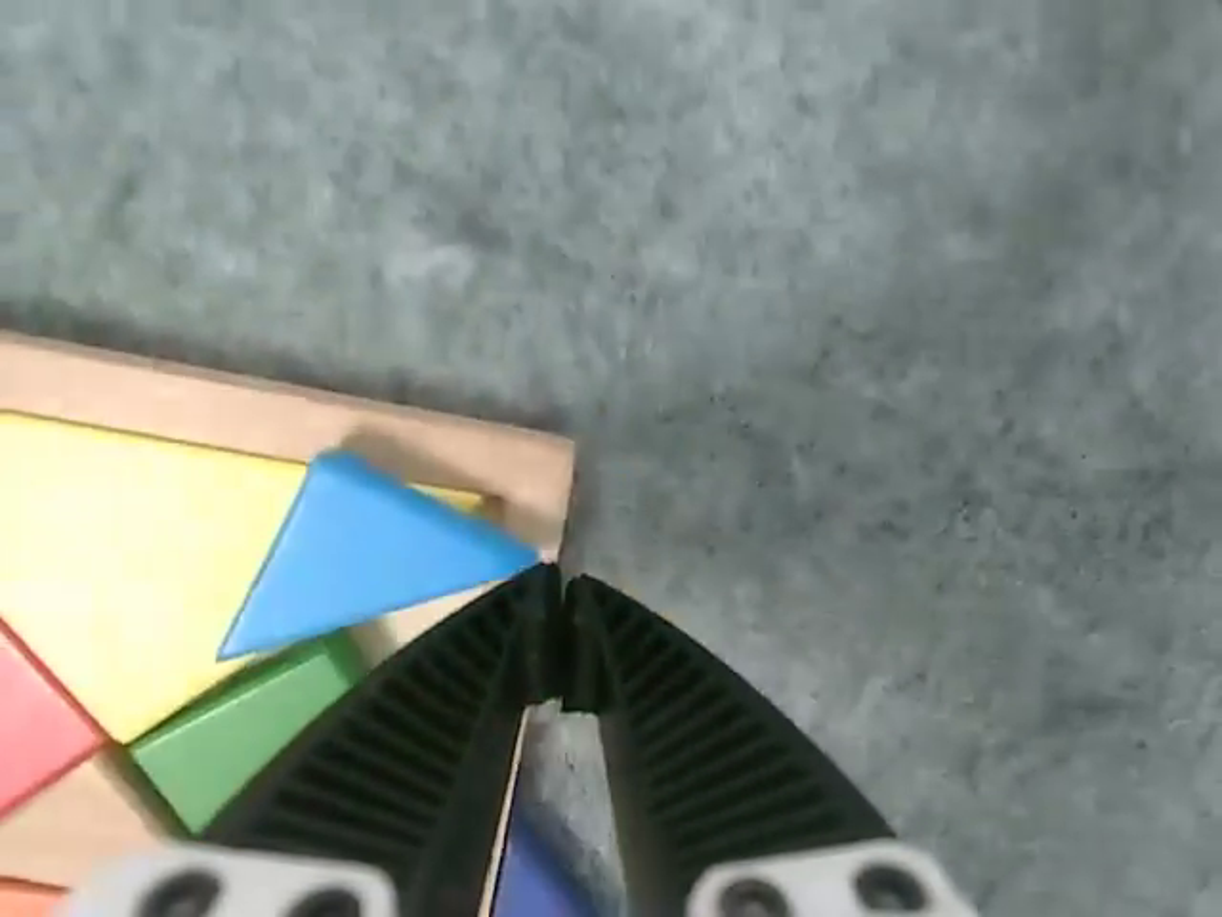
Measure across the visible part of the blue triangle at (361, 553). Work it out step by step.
Actual size ~ 2.5 cm
Edges: (331, 452), (379, 613)
Size in the image = sqrt((379 - 331)**2 + (613 - 452)**2) = 168 px
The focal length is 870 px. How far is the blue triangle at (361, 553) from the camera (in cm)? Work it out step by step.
Distance = focal length * actual size / size in the image = 870 * 2.5 / 168 = 12.9 cm
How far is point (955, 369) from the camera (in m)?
0.141
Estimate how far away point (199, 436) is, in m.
0.128
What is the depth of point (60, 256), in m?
0.131
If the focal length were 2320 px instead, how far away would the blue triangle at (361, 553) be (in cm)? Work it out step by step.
Distance = focal length * actual size / size in the image = 2320 * 2.5 / 168 = 34.5 cm
